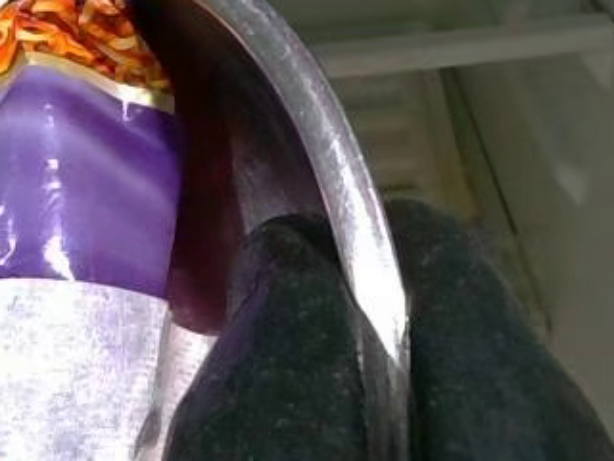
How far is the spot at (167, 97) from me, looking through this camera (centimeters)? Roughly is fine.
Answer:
Roughly 13 cm.
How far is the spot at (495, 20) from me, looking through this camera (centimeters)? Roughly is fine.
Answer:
Roughly 37 cm.
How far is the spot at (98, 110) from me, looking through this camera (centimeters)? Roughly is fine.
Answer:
Roughly 12 cm.
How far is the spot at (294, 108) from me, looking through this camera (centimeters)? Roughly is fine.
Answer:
Roughly 9 cm.
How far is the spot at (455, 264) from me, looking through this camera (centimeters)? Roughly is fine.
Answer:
Roughly 8 cm.
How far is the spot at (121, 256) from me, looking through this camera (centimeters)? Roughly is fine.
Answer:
Roughly 11 cm.
